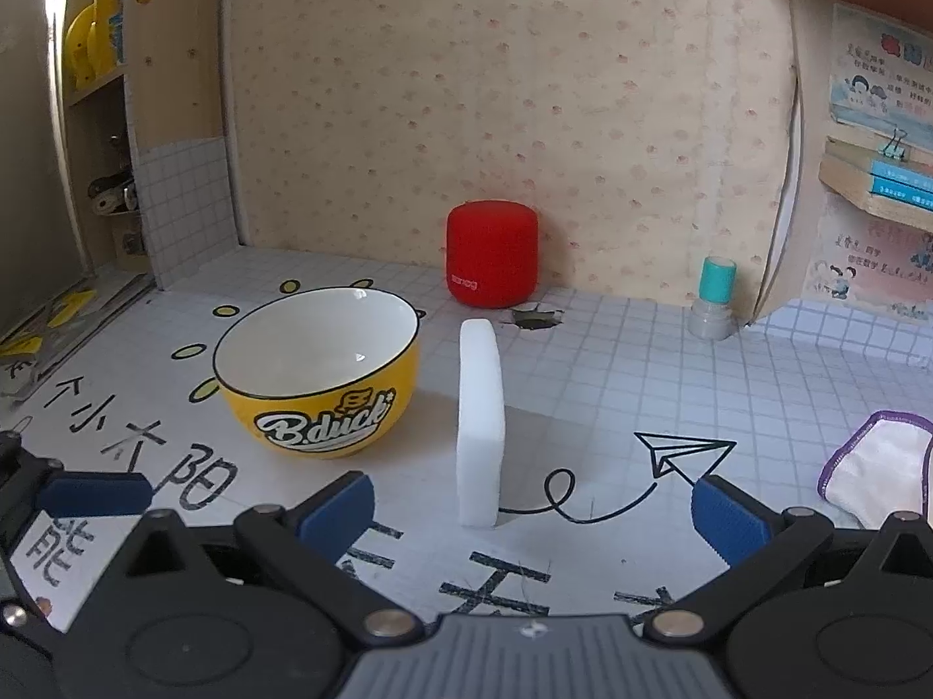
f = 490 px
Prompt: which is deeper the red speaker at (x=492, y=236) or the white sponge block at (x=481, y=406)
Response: the red speaker

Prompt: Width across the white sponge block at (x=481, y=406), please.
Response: 20 millimeters

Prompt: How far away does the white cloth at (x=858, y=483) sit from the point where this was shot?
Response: 231 millimeters

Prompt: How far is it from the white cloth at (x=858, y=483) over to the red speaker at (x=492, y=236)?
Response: 318 millimeters

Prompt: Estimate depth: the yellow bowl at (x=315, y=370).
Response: 282 millimeters

